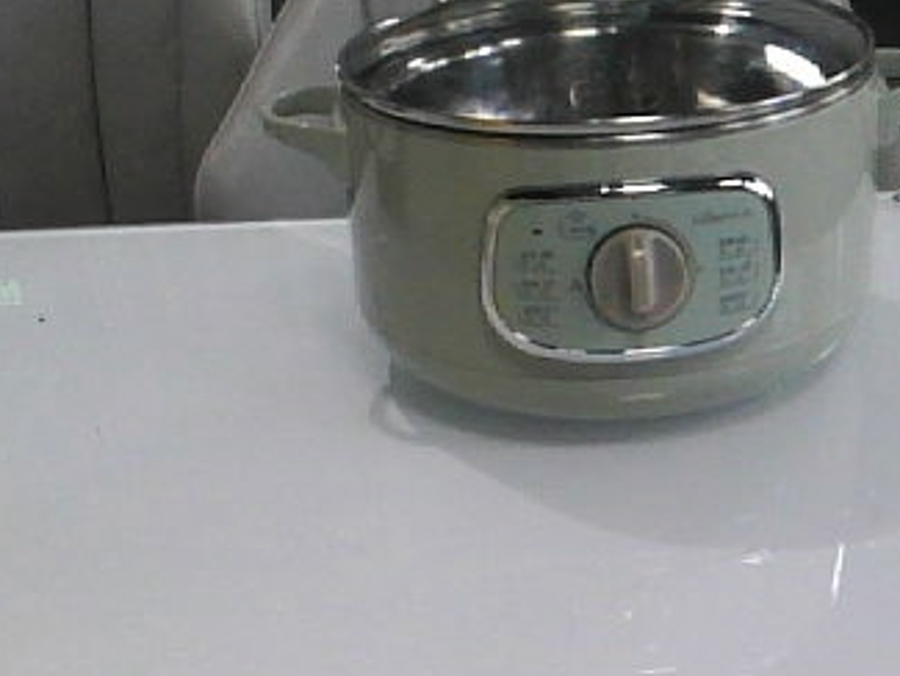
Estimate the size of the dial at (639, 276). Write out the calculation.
Actual span ≈ 4.1 cm
Opposite edges: (639, 225), (639, 331)
Apparent span = 331 - 225 = 106 px
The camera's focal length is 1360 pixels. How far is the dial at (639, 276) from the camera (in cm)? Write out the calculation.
Distance from the camera = focal length * actual span / apparent span = 1360 * 4.1 / 106 = 52.6 cm
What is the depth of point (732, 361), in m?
0.56
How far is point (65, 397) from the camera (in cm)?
65.3
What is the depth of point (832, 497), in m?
0.55
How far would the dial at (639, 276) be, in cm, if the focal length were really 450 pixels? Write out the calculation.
Distance from the camera = focal length * actual span / apparent span = 450 * 4.1 / 106 = 17.4 cm
